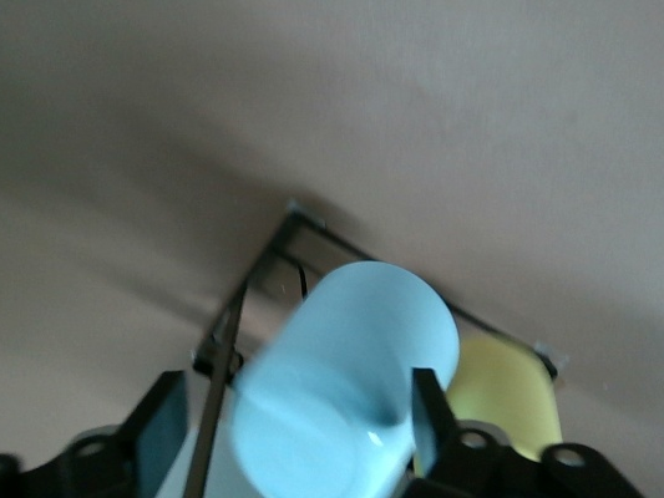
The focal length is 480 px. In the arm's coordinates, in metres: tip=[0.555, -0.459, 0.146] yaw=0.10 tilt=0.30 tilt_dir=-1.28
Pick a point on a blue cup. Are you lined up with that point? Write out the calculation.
Blue cup: pixel (346, 392)
Spot straight below the gripper: (299, 387)
Offset right in the image: about 0.015 m
Offset up in the image: about 0.001 m
Image right, in the arm's axes = (cos(yaw), sin(yaw)) = (cos(0.10), sin(0.10)) = (0.995, 0.100)
Image up, in the arm's axes = (-sin(yaw), cos(yaw)) = (-0.100, 0.995)
Move = offset right * image right + offset up * image up = 0.015 * (0.995, 0.100) + 0.001 * (-0.100, 0.995) = (0.015, 0.002) m
New position = tip + move = (0.555, -0.459) + (0.015, 0.002) = (0.570, -0.457) m
Distance to move = sqrt(0.015^2 + 0.002^2) = 0.015 m
Lined up (within 0.02 m)? 0.015 < 0.02, so yes
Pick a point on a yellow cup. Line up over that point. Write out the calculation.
Yellow cup: pixel (501, 392)
Spot straight below the gripper: (299, 387)
Offset right in the image: about 0.114 m
Offset up in the image: about -0.090 m
Image right, in the arm's axes = (cos(yaw), sin(yaw)) = (cos(0.10), sin(0.10)) = (0.995, 0.100)
Image up, in the arm's axes = (-sin(yaw), cos(yaw)) = (-0.100, 0.995)
Move = offset right * image right + offset up * image up = 0.114 * (0.995, 0.100) + (-0.090) * (-0.100, 0.995) = (0.122, -0.078) m
New position = tip + move = (0.555, -0.459) + (0.122, -0.078) = (0.677, -0.537) m
Distance to move = sqrt(0.122^2 + (-0.078)^2) = 0.145 m
Lined up before the move (within 0.02 m)? 0.145 >= 0.02, so no
